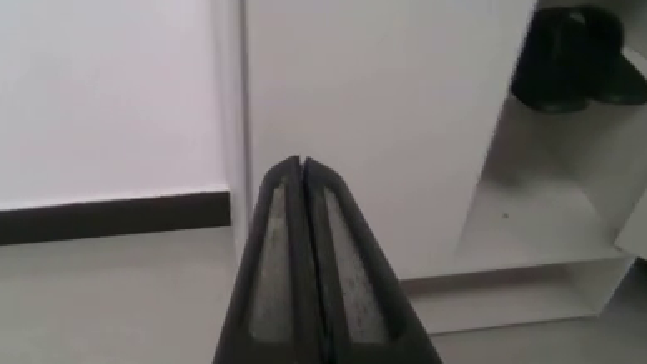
| camera-to-point at (614, 73) distance | 54.7cm. |
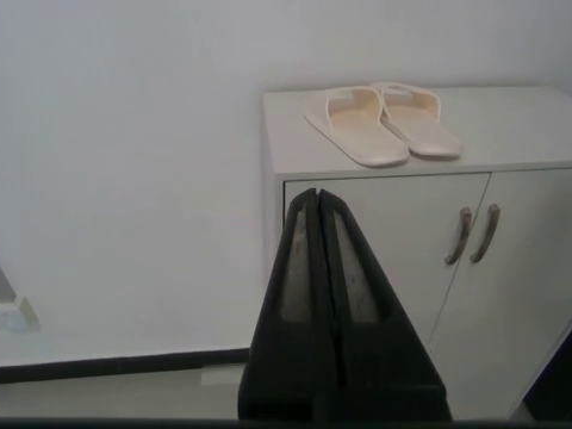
| camera-to-point at (365, 126) distance | 42.6cm. |
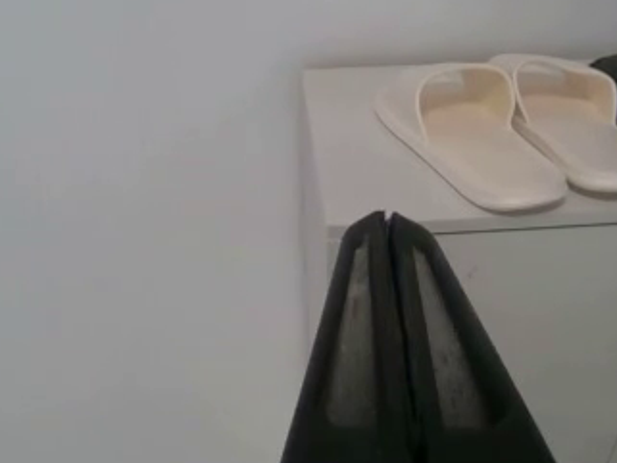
| camera-to-point at (223, 291) distance | 65.2cm. |
